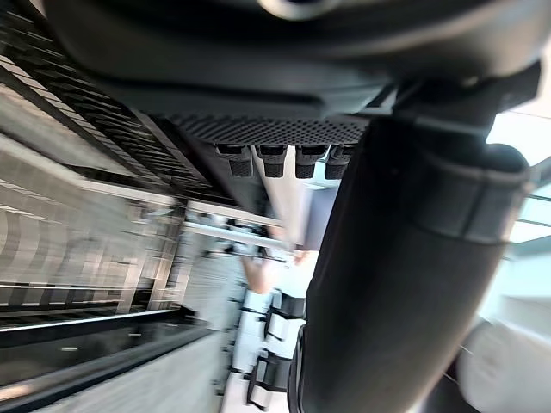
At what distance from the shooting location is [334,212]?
0.209ft

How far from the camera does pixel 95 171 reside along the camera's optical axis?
65.4 cm

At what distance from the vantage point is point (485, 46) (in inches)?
1.52

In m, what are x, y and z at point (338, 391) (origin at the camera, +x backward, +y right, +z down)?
(-0.064, 0.013, 0.043)

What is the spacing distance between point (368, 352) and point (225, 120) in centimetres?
6.9

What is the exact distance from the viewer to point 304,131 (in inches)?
3.11

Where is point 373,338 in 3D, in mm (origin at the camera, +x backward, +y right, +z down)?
(-54, 18, 25)

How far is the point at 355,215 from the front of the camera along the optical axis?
0.052 m

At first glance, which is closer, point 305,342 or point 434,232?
point 434,232

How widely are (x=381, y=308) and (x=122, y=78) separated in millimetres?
64

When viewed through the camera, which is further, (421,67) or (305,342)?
(305,342)

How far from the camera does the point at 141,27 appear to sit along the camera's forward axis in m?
0.038

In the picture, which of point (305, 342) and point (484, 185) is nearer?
point (484, 185)

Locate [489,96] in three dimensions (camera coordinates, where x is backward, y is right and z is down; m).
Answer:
(-0.043, 0.034, -0.021)

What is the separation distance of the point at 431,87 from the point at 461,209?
21 millimetres

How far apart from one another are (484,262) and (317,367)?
4.6cm

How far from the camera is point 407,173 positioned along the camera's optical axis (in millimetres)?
44

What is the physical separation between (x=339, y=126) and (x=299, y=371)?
0.072 m

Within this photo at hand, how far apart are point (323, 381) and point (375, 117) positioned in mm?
64

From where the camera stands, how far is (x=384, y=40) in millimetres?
37

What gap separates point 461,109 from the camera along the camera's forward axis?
42 mm
